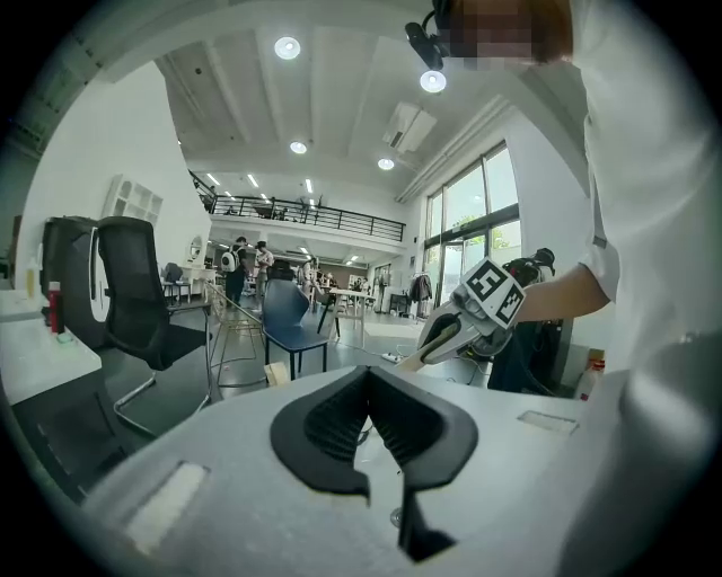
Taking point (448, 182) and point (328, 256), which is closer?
point (448, 182)

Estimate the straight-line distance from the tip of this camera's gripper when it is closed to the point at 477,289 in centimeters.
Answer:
21.0

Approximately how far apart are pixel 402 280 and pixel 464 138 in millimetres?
4650

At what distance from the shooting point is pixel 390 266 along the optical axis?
6.401 meters

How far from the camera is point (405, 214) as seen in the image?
6.263 m

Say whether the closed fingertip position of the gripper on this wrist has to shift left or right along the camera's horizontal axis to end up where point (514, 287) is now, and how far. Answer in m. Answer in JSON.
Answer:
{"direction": "right", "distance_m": 0.203}

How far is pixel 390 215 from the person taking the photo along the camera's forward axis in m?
6.168

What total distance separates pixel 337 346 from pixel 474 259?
137.66 inches

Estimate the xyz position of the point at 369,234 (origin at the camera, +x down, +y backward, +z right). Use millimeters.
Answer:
(-1735, -5928, 227)

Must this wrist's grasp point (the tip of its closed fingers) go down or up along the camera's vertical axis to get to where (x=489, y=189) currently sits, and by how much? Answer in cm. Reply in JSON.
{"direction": "up", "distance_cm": 215.3}

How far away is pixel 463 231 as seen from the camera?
3757 millimetres

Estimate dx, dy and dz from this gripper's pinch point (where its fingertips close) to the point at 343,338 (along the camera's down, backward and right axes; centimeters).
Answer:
(84.2, -253.8, -32.4)

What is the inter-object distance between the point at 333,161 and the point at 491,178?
4683 mm

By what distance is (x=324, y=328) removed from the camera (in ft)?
8.790

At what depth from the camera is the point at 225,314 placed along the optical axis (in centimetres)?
101.0

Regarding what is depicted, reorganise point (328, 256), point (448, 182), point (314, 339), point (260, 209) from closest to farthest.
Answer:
1. point (314, 339)
2. point (448, 182)
3. point (260, 209)
4. point (328, 256)

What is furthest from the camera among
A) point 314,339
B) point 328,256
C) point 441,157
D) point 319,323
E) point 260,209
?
point 328,256

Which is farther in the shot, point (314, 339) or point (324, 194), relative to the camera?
point (324, 194)

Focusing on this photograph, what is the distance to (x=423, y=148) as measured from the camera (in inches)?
159.96

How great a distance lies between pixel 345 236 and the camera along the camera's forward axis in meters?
5.773

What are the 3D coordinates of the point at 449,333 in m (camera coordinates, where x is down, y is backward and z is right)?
(0.086, -0.267, 0.148)

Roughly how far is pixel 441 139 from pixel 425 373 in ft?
17.846

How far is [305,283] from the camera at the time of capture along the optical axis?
13.362ft

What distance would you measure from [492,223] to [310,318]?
4.346 meters

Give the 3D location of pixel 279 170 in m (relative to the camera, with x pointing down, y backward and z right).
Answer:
(-3.680, -4.605, -2.732)

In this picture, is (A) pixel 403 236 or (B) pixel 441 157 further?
(A) pixel 403 236

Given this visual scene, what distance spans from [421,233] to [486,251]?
8.289 feet
